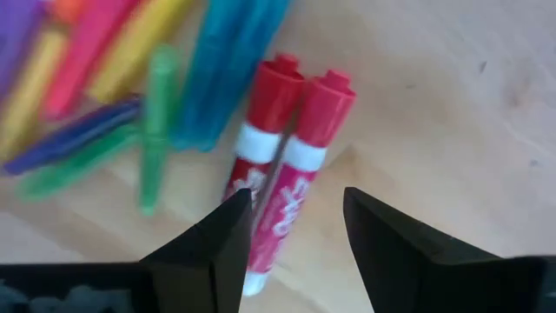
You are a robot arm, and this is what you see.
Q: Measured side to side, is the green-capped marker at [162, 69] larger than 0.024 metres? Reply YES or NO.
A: NO
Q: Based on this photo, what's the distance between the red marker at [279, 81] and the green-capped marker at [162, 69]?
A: The actual distance between the red marker at [279, 81] and the green-capped marker at [162, 69] is close to 0.048 metres.
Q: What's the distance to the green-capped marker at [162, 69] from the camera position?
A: Along the camera's viewing axis, the green-capped marker at [162, 69] is 0.111 metres out.
